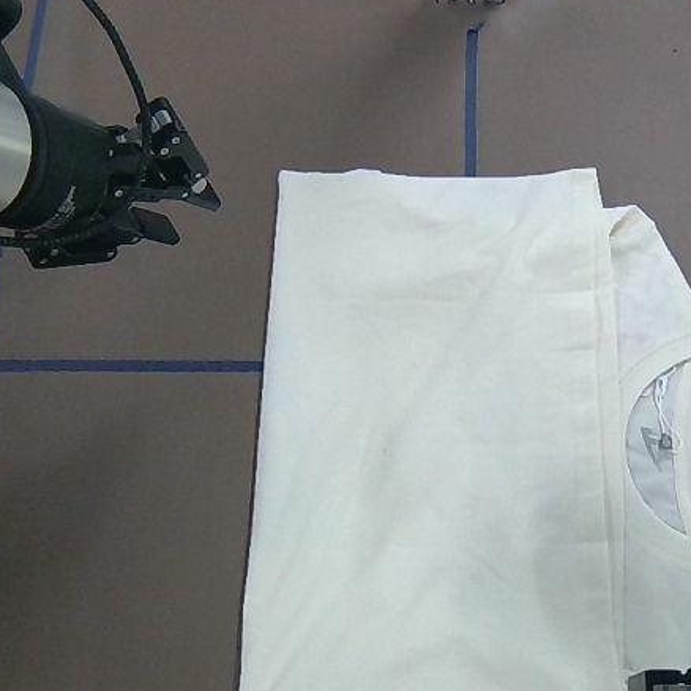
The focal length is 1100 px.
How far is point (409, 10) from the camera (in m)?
1.025
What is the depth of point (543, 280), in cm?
91.6
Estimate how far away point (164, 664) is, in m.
0.811
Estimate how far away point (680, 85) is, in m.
1.004
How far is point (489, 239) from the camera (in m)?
0.918
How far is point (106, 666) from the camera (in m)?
0.809
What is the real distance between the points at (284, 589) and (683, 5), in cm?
66.2
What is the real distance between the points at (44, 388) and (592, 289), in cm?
45.2
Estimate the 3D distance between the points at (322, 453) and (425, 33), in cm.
43.5
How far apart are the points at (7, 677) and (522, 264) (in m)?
0.510
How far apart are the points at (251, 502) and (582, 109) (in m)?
0.462
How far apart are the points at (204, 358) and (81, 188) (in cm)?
29.0
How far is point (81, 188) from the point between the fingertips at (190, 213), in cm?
15.1
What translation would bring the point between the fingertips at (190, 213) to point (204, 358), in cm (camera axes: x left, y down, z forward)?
2.6, 8.3, 13.6
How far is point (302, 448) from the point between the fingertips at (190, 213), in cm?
19.4
